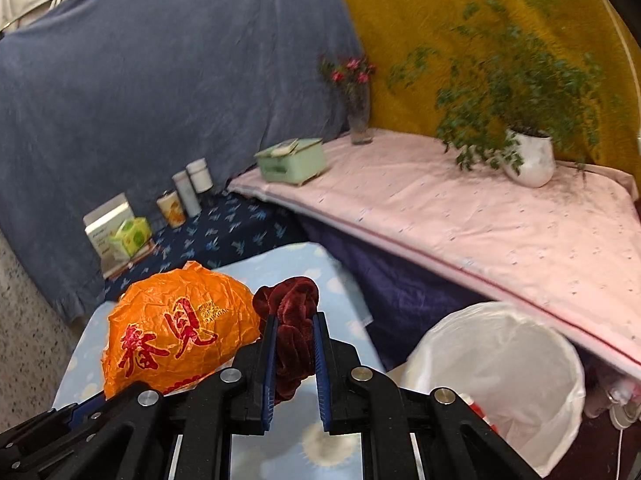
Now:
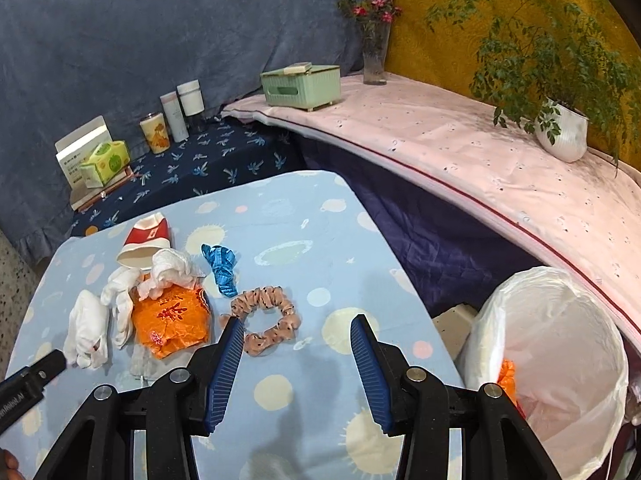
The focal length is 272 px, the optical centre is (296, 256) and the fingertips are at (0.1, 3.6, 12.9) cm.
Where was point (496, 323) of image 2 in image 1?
[422, 358]
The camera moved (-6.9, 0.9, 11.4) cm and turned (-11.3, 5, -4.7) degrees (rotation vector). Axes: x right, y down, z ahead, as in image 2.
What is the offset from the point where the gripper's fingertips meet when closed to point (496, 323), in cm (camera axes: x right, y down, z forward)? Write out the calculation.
In image 1: (422, 358)
Lens distortion: too large to triangulate
Depth ≈ 19.6 cm
Right of the camera ≈ 18.5 cm
Down from the camera ≈ 6.2 cm
Offset = (right, down, depth) - fingertips = (18.5, 6.2, 19.6) - (0.1, 3.6, 12.9) = (18.4, 2.6, 6.7) cm
Is that point where the fingertips would close? no
